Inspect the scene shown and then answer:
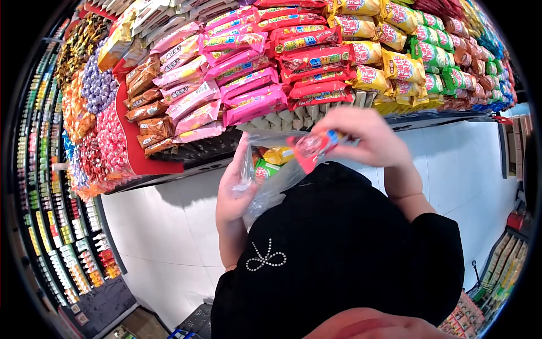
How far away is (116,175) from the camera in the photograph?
489 millimetres

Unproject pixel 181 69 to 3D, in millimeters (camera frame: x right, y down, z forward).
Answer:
(-175, -203, 257)

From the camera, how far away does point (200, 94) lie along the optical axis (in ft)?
0.94

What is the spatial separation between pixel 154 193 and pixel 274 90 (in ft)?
6.55

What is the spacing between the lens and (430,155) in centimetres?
114.9

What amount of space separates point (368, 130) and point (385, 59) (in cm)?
21.9

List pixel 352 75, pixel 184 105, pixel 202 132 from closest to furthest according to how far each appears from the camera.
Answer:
1. pixel 352 75
2. pixel 184 105
3. pixel 202 132

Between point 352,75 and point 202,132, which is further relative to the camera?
point 202,132

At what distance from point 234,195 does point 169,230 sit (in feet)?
6.12

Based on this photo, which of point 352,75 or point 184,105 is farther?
point 184,105

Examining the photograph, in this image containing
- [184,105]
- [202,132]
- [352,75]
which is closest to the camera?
[352,75]

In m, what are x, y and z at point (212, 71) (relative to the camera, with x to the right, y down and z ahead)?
(-0.105, -0.181, 0.253)

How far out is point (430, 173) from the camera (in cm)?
116.4

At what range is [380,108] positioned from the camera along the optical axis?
1.195 ft

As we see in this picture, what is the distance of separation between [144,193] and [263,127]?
2.07 m

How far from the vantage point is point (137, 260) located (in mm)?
1631

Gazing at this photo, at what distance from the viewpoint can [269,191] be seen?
29.9 centimetres

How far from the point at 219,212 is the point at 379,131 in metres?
0.26

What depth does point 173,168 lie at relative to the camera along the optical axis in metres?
0.51

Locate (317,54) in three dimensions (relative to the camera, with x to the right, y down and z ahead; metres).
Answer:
(0.076, -0.204, 0.236)

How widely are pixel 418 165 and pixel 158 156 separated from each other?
77.12 inches

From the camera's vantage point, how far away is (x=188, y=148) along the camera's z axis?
0.42 meters
